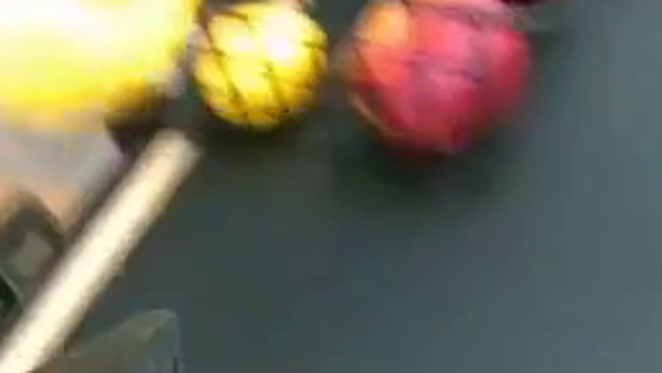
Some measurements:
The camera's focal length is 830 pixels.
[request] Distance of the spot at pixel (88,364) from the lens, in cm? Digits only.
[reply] 8.8
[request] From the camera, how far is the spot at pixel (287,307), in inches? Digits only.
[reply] 14.8
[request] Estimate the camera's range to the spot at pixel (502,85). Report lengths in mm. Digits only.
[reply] 393
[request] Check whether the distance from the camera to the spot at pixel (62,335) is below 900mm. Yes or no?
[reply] Yes.
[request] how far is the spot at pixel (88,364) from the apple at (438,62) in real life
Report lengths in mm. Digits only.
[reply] 316
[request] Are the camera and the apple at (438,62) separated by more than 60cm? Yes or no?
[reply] No.
